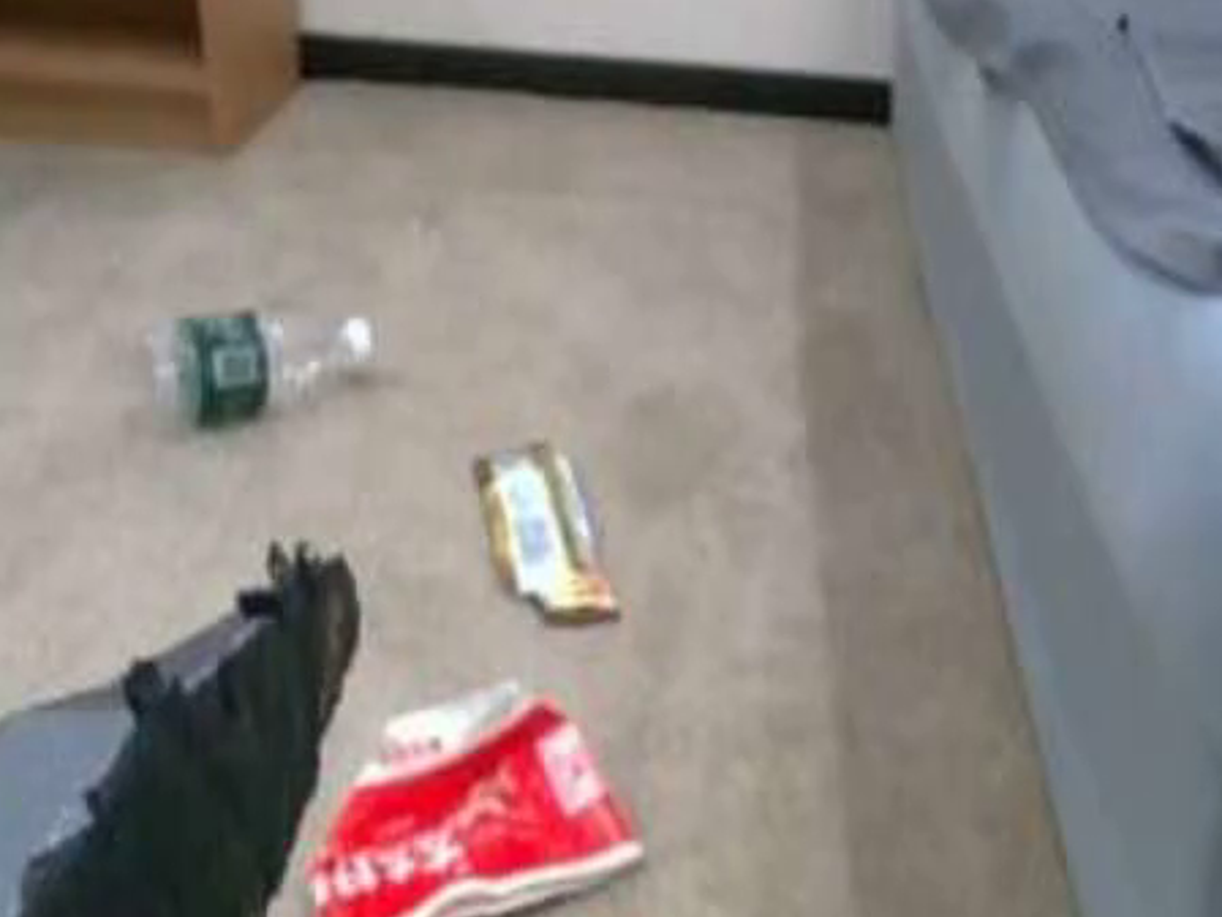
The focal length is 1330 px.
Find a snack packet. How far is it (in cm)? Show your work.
Position in the image: (469, 834)
Edges: (308, 887), (595, 756)
Size in the image = √((595 - 308)² + (887 - 756)²) = 315 px
Actual size ≈ 15.3 cm
Distance from the camera = focal length × actual size / size in the image = 1330 × 15.3 / 315 = 64.6 cm
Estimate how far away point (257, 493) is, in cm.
97.4
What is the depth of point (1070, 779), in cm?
69.9
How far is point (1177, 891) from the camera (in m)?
0.537
